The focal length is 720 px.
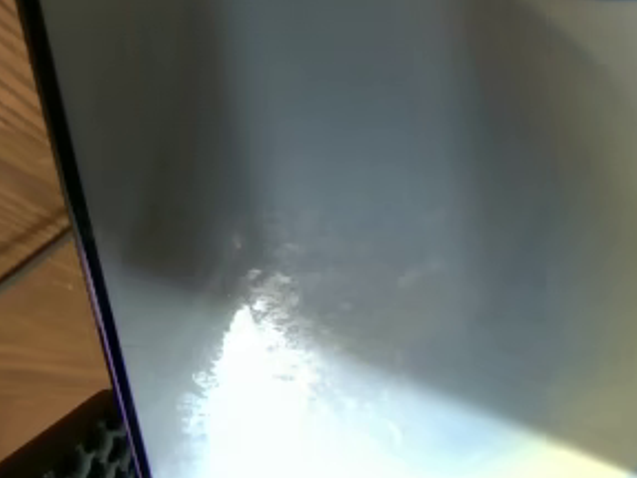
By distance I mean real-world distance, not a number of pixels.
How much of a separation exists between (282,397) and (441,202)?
0.101 feet

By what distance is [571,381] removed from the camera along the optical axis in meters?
0.081

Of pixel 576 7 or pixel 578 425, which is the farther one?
pixel 578 425

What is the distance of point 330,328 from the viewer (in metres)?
0.079

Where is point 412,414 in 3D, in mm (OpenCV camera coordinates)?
(11, 20, 84)

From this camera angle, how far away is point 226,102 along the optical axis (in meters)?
0.066

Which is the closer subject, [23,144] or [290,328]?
[290,328]

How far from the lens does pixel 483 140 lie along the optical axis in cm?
6.6

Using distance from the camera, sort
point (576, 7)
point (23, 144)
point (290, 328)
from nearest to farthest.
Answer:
point (576, 7) < point (290, 328) < point (23, 144)

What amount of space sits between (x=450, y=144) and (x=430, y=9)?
0.013 meters

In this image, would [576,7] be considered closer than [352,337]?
Yes

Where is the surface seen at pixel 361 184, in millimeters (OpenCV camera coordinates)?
(4, -5, 70)

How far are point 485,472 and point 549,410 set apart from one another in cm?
1.2

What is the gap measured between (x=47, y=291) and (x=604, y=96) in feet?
1.036

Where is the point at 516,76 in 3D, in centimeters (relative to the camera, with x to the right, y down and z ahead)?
(1.8, -1.5, 6.2)

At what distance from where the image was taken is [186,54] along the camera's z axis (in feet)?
0.210

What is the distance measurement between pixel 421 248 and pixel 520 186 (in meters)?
0.012

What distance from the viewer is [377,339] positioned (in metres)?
0.080

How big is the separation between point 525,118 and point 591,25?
0.010 meters

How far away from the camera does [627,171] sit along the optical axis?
0.216ft

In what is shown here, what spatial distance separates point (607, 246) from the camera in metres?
0.071

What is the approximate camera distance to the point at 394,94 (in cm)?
6.4

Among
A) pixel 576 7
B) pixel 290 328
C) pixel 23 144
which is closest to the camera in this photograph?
pixel 576 7
